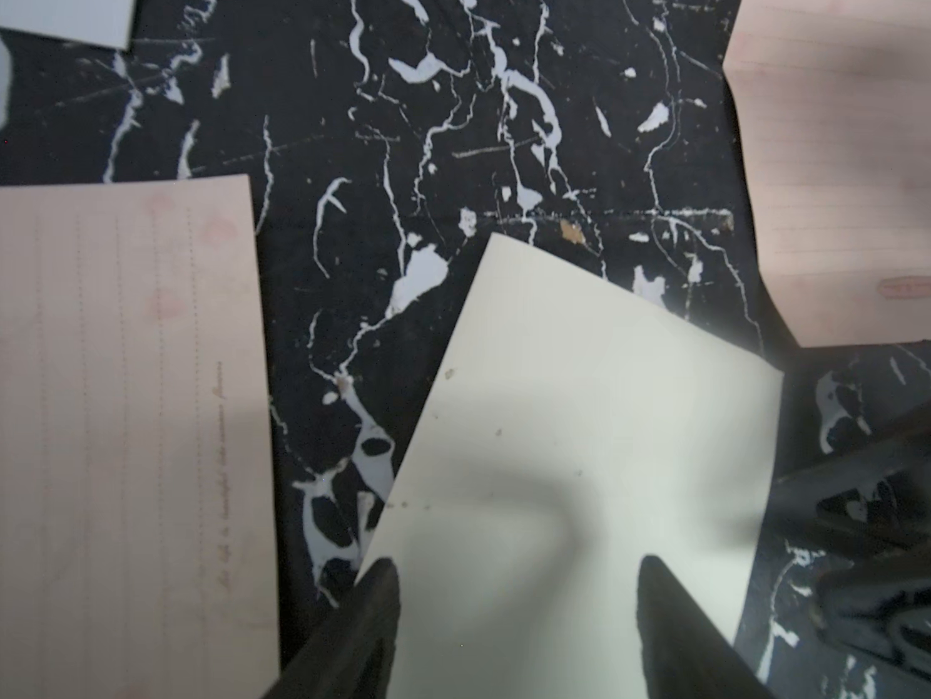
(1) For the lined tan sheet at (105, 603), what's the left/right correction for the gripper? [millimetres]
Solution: Something like 92 mm to the left.
